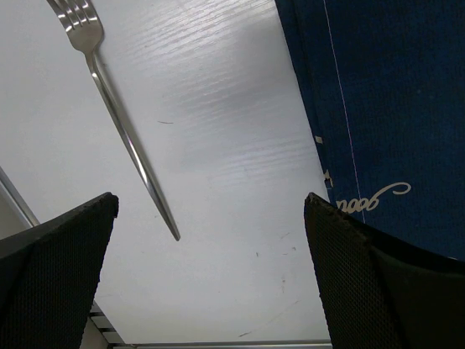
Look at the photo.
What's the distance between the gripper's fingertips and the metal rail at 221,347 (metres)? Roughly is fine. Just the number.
0.28
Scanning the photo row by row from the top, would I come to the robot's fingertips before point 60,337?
yes
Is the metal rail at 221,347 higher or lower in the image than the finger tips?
lower
